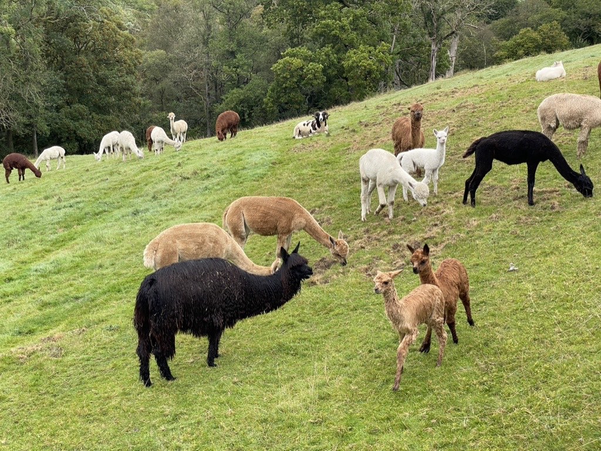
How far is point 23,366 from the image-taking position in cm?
864

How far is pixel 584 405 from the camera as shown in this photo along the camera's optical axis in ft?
16.4

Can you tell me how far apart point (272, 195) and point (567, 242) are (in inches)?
357

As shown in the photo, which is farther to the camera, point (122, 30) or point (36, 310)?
point (122, 30)

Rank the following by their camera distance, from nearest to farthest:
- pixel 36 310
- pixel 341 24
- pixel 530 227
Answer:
1. pixel 530 227
2. pixel 36 310
3. pixel 341 24

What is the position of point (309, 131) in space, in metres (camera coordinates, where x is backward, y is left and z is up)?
(-22.25, -0.35, 3.93)

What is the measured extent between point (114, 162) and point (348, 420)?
21.6 m

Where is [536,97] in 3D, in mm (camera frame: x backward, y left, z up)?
(-18406, -8106, 4421)

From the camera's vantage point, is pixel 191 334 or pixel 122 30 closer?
pixel 191 334

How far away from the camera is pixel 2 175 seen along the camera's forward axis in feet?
88.8

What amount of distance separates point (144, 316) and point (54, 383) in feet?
6.79

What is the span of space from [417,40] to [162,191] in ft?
102

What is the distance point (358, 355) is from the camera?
22.8 feet

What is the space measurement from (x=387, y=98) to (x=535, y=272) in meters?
20.9

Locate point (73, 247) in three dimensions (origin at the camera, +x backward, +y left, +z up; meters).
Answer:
(-15.32, 6.49, -0.62)

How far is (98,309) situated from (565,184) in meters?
10.2

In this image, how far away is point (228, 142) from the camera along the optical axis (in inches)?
957

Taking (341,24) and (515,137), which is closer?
(515,137)

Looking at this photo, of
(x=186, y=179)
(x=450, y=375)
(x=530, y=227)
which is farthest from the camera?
(x=186, y=179)

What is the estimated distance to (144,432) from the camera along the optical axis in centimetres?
620

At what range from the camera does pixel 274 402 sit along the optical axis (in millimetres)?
6227

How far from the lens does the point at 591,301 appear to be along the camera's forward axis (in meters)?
6.70

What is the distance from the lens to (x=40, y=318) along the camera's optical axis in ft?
36.3
